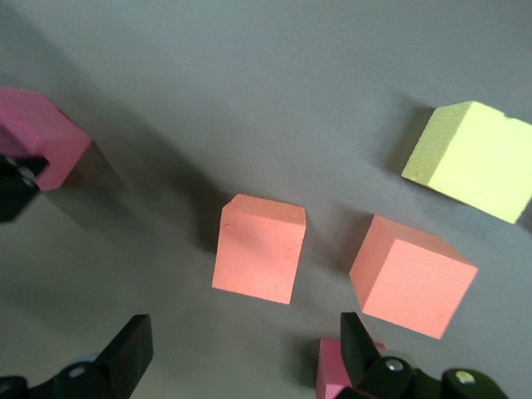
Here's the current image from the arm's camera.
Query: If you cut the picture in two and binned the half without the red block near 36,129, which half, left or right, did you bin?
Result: Right.
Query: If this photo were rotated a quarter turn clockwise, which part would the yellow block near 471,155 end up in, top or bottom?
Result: Bottom.
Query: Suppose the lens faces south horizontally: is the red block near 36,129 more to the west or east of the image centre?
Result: East.
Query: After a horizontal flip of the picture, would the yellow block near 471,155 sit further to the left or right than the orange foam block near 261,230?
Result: Left.
